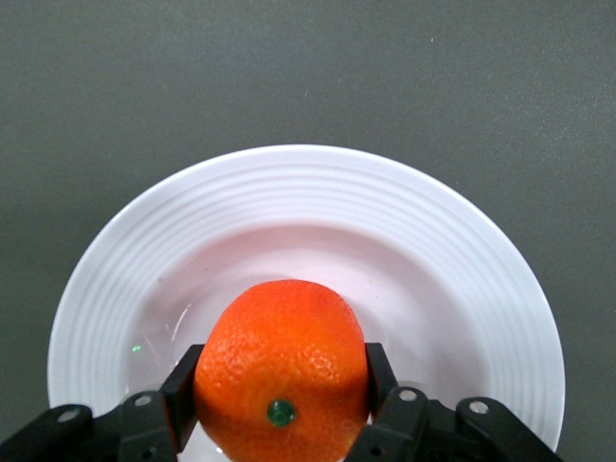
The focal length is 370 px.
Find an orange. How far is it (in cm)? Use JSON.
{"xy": [281, 389], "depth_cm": 11.4}
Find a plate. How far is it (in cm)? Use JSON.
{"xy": [437, 284], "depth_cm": 15.8}
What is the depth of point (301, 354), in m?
0.118
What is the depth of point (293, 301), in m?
0.132
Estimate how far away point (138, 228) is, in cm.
14.9
